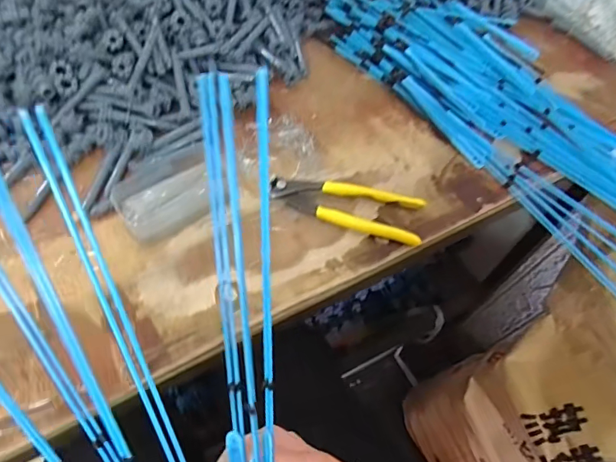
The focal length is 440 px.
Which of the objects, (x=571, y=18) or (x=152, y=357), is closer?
(x=152, y=357)

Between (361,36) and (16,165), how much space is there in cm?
46.0

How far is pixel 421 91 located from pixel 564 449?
1.713 feet

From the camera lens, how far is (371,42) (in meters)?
0.60

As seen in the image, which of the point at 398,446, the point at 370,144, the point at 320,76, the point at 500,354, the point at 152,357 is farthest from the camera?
the point at 398,446

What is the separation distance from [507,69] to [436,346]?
92.0 centimetres

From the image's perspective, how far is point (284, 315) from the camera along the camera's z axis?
40.9 centimetres

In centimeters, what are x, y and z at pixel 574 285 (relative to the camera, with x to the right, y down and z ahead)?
(36.5, 7.4, 63.4)

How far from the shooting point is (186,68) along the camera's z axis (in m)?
0.56

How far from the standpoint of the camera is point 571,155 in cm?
52.6

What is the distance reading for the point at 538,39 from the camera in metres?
0.70

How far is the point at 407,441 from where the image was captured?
1139 millimetres

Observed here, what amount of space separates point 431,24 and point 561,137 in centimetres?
23.8

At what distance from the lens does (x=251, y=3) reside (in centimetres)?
63.0

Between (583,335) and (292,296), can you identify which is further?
(583,335)

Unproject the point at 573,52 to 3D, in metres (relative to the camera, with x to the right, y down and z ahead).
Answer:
(0.390, -0.264, 0.682)

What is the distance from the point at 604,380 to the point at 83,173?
0.71 metres

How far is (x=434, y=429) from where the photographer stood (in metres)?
0.95

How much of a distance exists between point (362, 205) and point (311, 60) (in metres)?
0.26

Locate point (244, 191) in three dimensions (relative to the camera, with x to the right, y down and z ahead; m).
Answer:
(-0.071, -0.043, 0.480)

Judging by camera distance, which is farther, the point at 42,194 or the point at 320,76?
the point at 320,76

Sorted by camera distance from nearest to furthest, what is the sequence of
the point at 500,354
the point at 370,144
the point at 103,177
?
the point at 103,177, the point at 370,144, the point at 500,354

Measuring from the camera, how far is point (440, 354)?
4.318ft
